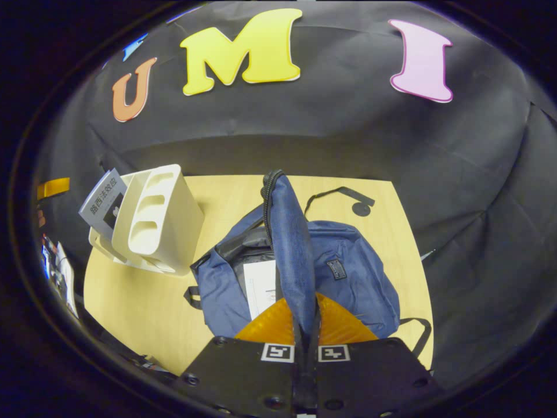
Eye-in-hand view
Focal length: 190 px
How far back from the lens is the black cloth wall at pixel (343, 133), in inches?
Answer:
17.9 in
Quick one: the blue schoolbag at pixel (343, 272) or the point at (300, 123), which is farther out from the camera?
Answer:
The point at (300, 123)
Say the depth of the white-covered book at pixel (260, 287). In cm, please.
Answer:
35.2 cm
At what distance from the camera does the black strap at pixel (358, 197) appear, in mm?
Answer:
543 mm
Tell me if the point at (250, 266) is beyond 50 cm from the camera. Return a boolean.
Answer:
False
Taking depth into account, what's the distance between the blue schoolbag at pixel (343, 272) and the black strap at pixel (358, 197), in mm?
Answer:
302 mm
